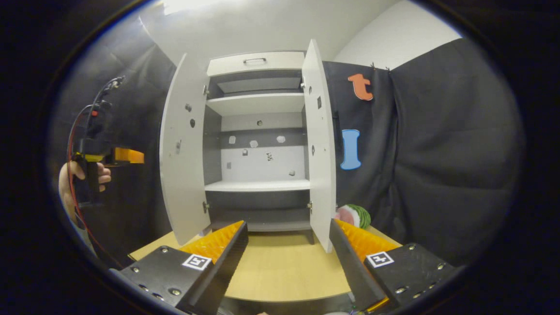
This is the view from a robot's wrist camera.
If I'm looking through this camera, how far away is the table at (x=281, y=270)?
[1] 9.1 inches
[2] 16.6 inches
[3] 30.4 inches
[2]
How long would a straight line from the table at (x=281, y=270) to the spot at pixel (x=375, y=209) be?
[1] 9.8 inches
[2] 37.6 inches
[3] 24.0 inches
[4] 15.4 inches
[2]
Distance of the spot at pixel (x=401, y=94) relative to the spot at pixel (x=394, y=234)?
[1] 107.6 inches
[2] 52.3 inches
[2]
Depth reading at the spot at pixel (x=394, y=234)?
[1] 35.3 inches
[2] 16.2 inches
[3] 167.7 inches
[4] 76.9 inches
[1]
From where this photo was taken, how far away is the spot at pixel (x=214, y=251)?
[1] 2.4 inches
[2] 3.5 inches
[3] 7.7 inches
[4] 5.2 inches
[2]
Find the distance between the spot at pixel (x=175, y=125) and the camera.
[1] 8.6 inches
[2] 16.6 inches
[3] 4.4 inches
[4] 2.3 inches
[2]
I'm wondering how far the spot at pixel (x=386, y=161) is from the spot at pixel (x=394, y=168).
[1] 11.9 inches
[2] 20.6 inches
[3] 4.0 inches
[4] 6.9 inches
[3]
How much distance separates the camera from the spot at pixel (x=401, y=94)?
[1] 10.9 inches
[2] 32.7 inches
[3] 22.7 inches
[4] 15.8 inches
[2]
